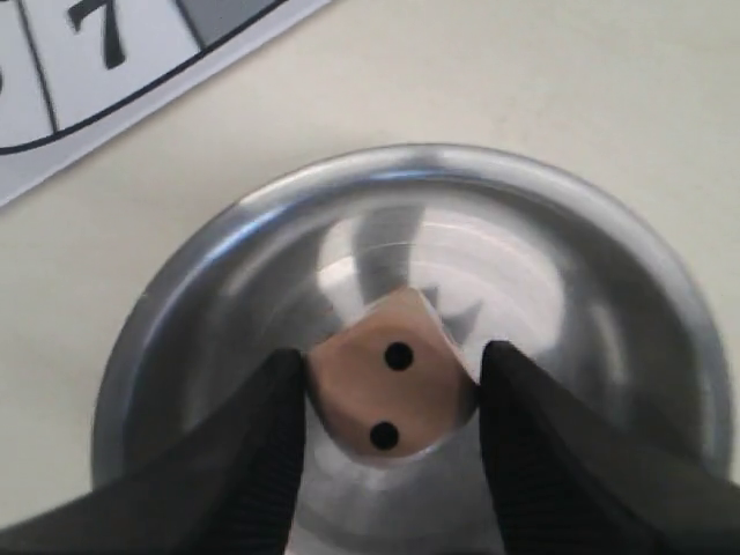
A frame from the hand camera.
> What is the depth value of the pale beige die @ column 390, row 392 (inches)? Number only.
4.4
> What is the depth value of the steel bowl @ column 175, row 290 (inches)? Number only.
6.0
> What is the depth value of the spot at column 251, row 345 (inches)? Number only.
7.4
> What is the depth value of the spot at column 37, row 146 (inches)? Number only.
7.4
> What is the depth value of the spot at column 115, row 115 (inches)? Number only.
7.3
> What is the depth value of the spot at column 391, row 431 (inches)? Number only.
4.5
